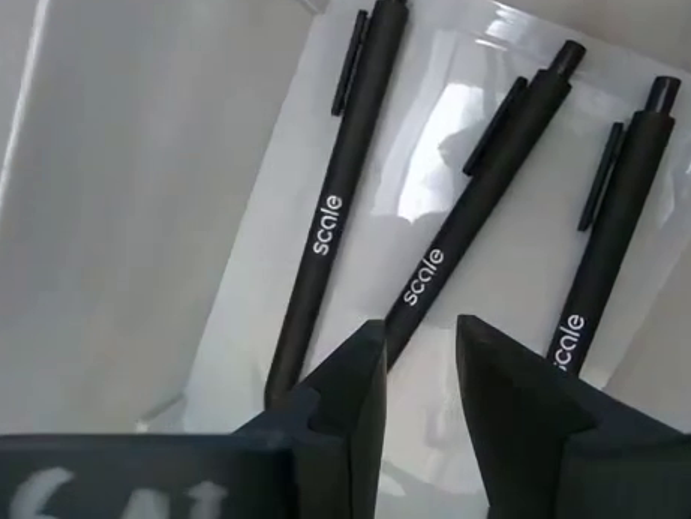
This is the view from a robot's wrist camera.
Operator: gap between jaw tips and the pens at 324,236?
Robot: Around 5.5 cm to the pens at 324,236.
